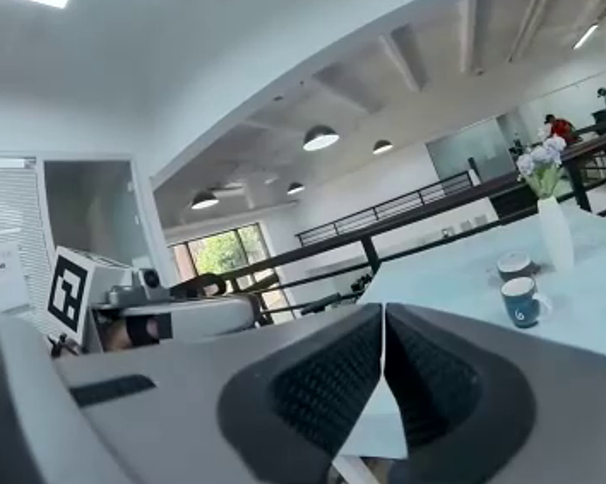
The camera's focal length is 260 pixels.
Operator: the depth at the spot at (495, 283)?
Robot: 0.66 metres
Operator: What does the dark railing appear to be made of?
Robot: Dark painted metal
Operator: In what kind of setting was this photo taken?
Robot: It was taken indoors, in a bright, open office-like space with a high ceiling.
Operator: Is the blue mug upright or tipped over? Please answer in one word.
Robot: Upright
